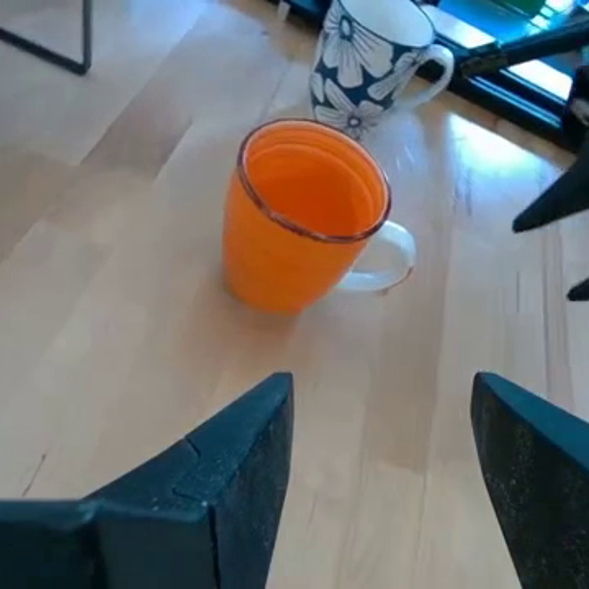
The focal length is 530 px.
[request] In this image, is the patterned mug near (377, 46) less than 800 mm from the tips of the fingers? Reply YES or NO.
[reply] YES.
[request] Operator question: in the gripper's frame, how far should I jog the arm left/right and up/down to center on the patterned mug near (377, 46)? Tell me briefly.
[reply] You'd move 23 mm right and 100 mm up.
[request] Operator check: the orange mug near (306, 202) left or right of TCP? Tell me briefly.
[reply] The orange mug near (306, 202)? left.
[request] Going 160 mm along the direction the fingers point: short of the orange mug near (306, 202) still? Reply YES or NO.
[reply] YES.
